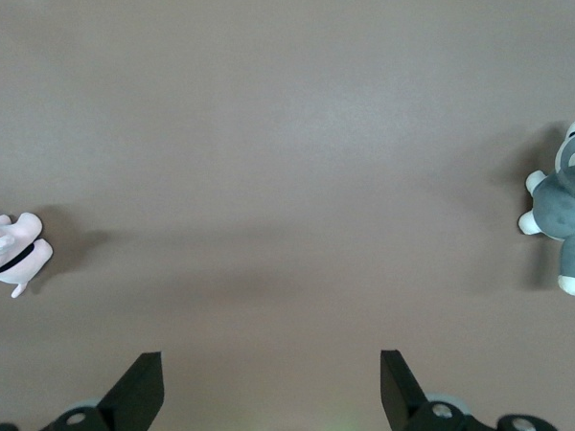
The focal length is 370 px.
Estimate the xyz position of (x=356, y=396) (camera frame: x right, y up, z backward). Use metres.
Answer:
(0.131, -0.346, -0.698)

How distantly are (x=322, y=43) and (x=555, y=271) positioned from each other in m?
0.58

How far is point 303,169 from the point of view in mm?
644

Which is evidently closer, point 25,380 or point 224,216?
point 224,216

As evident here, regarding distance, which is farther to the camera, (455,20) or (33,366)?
(33,366)

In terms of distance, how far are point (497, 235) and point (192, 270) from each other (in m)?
0.55

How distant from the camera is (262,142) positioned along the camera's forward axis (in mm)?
640

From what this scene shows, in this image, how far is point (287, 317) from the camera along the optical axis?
68.1 cm

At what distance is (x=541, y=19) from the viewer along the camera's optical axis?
59.9cm

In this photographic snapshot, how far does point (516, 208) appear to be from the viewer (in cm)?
64.1

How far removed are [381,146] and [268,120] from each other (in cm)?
19.8

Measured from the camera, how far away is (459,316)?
0.67 m

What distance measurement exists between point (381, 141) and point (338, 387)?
1.523ft

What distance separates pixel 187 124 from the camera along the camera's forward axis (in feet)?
2.10

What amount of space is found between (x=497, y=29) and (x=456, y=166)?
0.23 metres

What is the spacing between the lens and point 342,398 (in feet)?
2.30

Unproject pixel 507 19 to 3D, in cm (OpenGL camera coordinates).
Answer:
(36.1, 32.2, -60.0)

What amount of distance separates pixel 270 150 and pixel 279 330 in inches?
12.95

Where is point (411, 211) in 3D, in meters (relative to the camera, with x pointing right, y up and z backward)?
(0.219, 0.007, -0.648)

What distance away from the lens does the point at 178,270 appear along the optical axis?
676mm

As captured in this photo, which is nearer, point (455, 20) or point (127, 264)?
point (455, 20)
